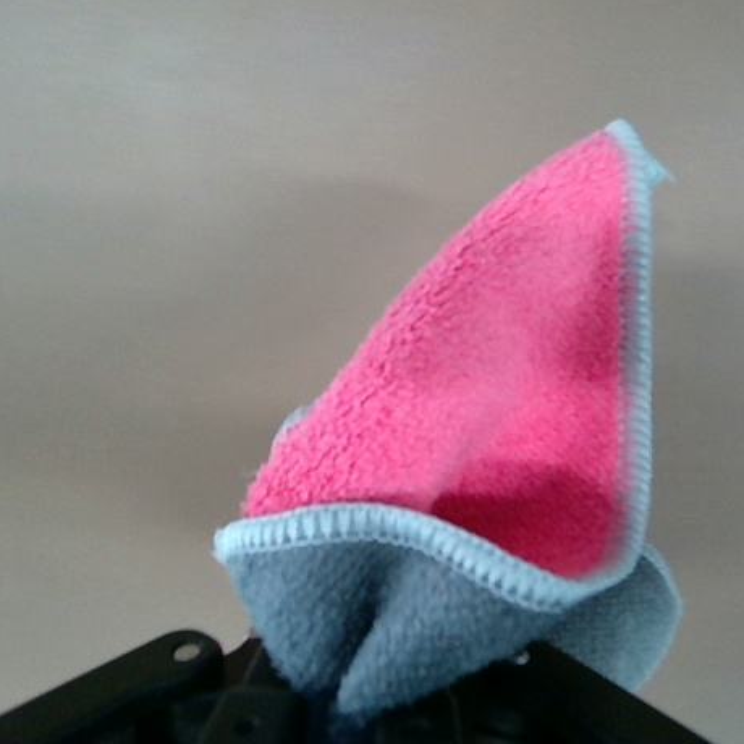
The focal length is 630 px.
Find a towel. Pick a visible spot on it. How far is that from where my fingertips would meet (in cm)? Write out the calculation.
Where the fingertips would meet: at (373, 586), depth: about 16.4 cm
Towel: at (376, 550), depth: about 10.0 cm
Ahead = object depth - fingertip depth = 10.0 - 16.4 = -6.4 cm
Right of the fingertips: about 0.5 cm
Down from the fingertips: about -2.9 cm
Distance = sqrt(ahead^2 + right^2 + down^2) = sqrt((-6.4)^2 + 0.5^2 + (-2.9)^2) = 7.0 cm
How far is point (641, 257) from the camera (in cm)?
12.3
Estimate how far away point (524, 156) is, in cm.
28.2
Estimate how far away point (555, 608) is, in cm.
9.7
